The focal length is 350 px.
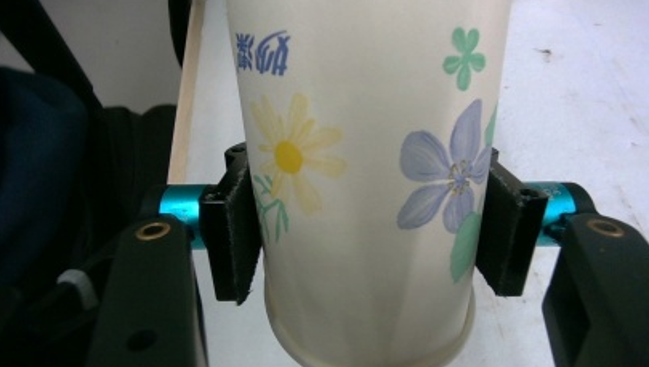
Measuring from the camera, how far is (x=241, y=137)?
0.225m

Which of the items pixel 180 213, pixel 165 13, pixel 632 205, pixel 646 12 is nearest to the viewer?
pixel 180 213

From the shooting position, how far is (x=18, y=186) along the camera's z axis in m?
0.243

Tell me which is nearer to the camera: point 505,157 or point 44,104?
point 505,157

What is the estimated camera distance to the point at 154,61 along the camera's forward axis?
1.123 m

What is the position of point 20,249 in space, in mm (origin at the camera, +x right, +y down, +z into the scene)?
(-206, 45, 238)

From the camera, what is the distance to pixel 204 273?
7.32 inches

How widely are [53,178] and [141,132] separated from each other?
0.305 ft

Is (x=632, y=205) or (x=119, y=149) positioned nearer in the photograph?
(x=632, y=205)

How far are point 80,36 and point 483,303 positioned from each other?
1.452 metres

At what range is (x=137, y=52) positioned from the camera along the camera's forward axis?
1140mm

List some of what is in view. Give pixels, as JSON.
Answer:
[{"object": "flowered paper cup", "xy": [366, 175]}]

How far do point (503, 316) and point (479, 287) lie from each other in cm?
1.7

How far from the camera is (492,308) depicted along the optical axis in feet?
0.578

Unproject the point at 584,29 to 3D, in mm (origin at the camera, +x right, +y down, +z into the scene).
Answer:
(203, -120, 267)

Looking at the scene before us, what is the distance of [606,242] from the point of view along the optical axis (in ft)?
0.201

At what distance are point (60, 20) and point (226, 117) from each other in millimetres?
1389

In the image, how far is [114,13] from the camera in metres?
1.218
